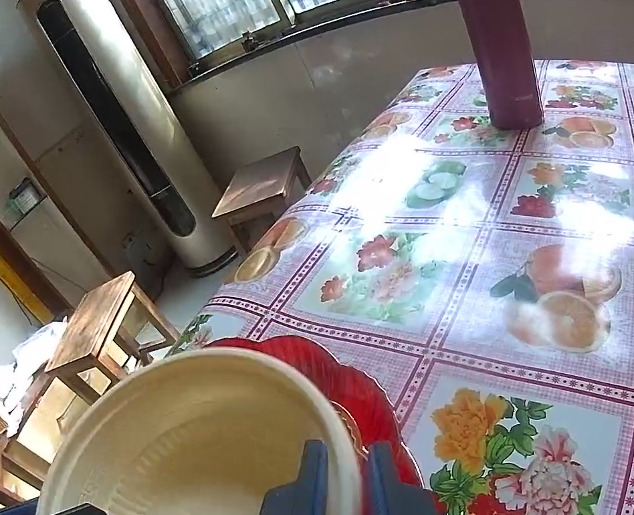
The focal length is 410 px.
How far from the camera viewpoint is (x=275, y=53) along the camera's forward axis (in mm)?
1515

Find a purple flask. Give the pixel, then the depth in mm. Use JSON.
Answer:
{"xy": [503, 33], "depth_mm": 343}

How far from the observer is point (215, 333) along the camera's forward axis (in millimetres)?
296

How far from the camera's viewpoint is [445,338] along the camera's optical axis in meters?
0.223

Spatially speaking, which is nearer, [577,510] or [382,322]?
[577,510]

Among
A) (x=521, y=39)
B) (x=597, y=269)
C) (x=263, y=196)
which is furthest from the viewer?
(x=263, y=196)

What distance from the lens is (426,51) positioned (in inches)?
48.47

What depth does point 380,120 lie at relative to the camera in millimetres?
526

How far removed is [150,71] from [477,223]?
1.944 m

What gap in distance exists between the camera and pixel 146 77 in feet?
5.261

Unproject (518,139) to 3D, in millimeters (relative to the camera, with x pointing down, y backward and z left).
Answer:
(-131, -377, -201)

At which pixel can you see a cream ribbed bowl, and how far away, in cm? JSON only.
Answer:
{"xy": [196, 455], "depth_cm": 17.1}

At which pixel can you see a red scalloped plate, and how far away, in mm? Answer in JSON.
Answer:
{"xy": [376, 415], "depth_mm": 148}

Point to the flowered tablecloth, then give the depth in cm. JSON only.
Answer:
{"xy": [564, 234], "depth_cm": 25.0}

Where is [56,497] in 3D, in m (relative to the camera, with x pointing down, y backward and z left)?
(0.099, -0.135, 0.122)

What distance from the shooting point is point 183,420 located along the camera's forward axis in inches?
6.93

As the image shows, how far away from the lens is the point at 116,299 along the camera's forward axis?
1.153 meters

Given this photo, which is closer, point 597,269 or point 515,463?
point 515,463

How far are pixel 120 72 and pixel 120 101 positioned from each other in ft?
0.441

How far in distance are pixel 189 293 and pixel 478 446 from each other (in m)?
1.921

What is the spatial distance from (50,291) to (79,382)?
0.745m
